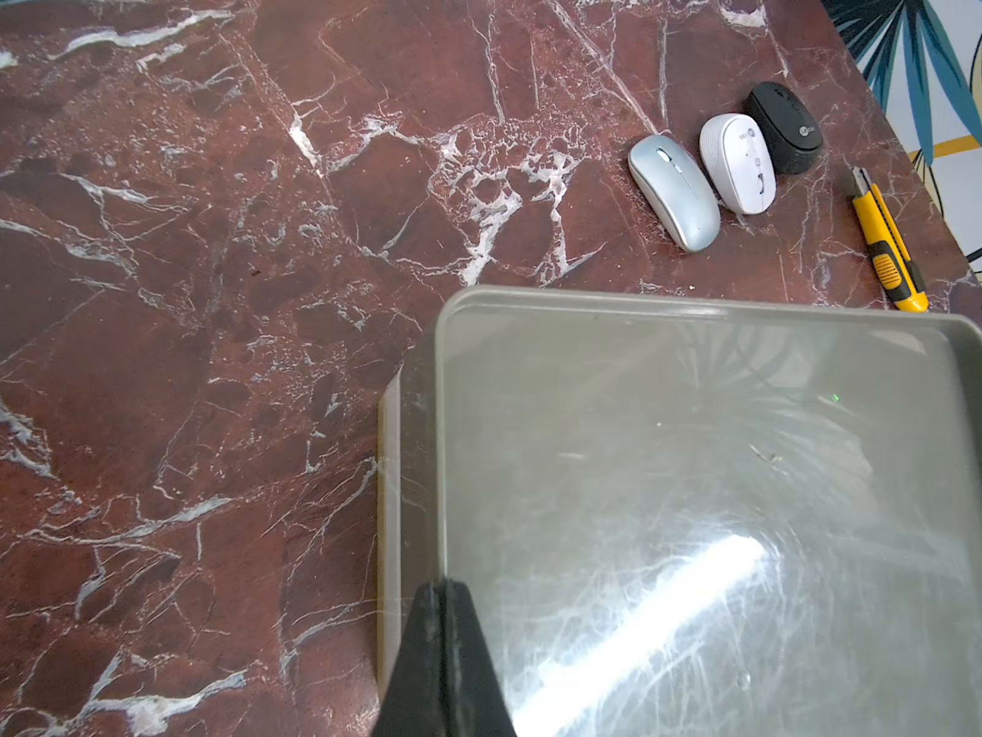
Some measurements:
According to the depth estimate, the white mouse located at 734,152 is 393 millimeters from the camera.
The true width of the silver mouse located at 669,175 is 56 millimeters.
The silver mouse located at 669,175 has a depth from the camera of 377 millimeters.
